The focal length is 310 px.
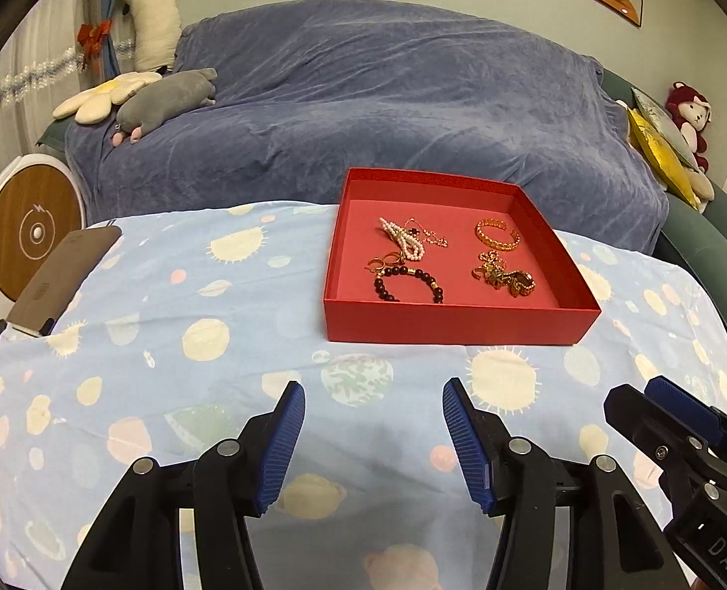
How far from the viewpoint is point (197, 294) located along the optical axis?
276mm

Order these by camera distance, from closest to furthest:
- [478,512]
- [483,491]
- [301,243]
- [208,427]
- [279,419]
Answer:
[483,491] → [279,419] → [478,512] → [208,427] → [301,243]

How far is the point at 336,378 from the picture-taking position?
0.216 meters

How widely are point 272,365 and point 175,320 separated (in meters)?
0.113

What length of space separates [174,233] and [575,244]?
57.4 centimetres

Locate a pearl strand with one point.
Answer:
(403,236)

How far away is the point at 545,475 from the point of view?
0.057m

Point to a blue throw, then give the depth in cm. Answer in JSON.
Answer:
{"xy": [373, 117], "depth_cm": 74.7}

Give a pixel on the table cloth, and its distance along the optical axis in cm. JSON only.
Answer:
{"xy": [174, 375], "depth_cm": 21.3}

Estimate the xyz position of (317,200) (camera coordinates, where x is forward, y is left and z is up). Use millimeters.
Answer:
(794, 125, 256)

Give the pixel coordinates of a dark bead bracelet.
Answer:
[407,284]

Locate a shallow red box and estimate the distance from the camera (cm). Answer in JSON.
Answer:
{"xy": [452, 322], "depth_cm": 22.5}

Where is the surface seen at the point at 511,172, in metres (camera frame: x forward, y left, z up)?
(0.729, -0.402, 0.344)

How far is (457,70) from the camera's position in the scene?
89.2 centimetres

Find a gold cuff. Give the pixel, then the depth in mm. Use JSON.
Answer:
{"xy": [497, 233], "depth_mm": 370}

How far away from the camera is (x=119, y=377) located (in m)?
0.204

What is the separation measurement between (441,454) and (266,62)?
1.399m

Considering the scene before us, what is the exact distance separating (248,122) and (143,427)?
2.758 feet

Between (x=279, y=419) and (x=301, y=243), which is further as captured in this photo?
(x=301, y=243)

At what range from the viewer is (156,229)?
0.362 m

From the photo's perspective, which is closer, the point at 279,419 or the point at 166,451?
the point at 279,419

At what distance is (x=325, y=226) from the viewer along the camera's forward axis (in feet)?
1.192

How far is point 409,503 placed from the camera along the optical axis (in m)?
0.159
